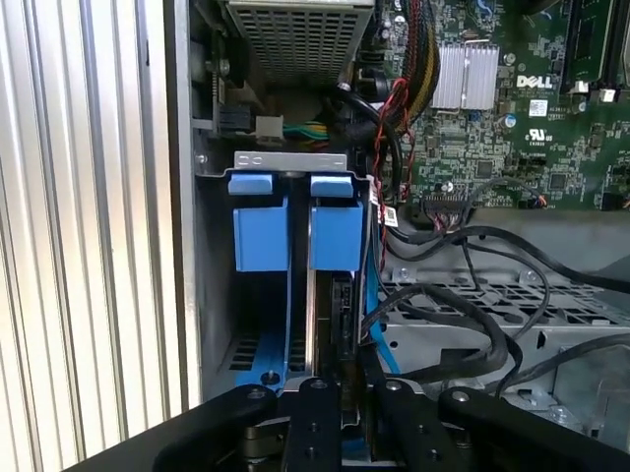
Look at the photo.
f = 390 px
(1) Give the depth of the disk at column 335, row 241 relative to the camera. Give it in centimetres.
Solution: 16.0cm.
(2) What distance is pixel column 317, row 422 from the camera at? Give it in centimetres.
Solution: 9.0cm.
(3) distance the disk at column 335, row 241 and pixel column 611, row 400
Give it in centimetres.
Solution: 16.1cm.
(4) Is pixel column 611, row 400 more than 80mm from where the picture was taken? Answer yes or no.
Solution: Yes.
